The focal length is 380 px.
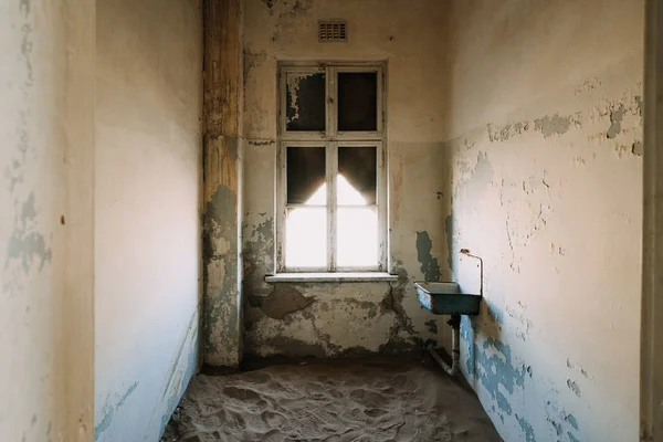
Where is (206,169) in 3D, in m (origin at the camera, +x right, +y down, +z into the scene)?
(-1.06, -0.44, 3.21)

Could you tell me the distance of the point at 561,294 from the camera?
5.79 feet

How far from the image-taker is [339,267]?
12.1 ft

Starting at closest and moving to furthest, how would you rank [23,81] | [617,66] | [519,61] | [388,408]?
[23,81]
[617,66]
[519,61]
[388,408]

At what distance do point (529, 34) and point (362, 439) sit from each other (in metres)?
2.56

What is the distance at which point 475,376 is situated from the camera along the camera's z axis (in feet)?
9.21

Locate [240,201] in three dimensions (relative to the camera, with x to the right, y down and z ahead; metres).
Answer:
(-0.80, -0.17, 3.33)

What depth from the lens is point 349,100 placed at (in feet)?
12.2

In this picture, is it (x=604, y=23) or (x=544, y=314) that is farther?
(x=544, y=314)

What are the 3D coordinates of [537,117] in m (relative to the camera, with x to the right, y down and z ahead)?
(1.07, -0.54, 1.97)

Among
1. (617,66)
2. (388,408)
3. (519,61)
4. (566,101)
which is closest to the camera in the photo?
(617,66)

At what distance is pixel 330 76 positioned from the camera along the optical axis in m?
3.66

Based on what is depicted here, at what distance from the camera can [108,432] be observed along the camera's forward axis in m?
1.61

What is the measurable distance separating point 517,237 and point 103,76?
2.23 metres

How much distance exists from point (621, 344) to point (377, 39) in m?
3.09

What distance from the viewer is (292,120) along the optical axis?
368 centimetres

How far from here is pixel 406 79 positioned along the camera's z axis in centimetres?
352

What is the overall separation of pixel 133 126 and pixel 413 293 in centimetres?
268

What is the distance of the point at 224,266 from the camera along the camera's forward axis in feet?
10.6

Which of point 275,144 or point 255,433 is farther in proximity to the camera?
point 275,144

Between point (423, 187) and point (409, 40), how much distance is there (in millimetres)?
1371

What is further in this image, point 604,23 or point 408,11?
point 408,11

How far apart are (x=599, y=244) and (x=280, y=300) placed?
2598 millimetres
